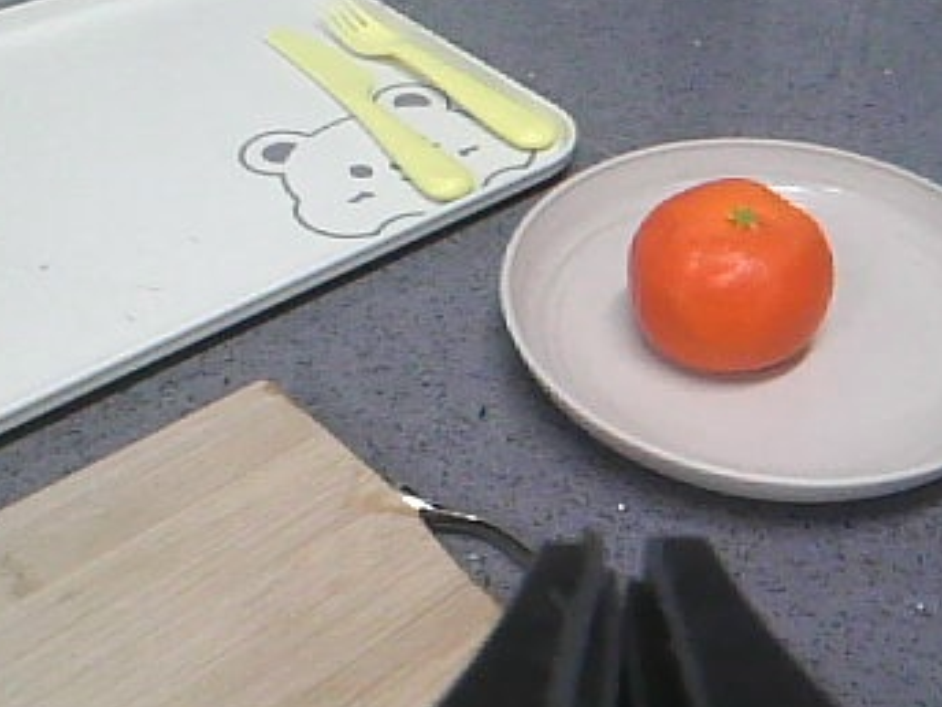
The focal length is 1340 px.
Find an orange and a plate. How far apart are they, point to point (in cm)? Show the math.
Orange: at (732, 264), depth ≈ 44.7 cm
Plate: at (932, 360), depth ≈ 49.2 cm
Difference in the image plane ≈ 8.4 cm
Depth difference = 49.2 - 44.7 = 4.5 cm
Straight-line distance = √(difference in the image plane² + depth difference²) = √(8.4² + 4.5²) = 9.5 cm
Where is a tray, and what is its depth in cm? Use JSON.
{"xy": [91, 176], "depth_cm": 55.7}
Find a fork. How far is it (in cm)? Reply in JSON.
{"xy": [524, 127], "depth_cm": 59.3}
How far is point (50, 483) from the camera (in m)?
0.425
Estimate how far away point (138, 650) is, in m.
0.360
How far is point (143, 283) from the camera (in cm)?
50.1
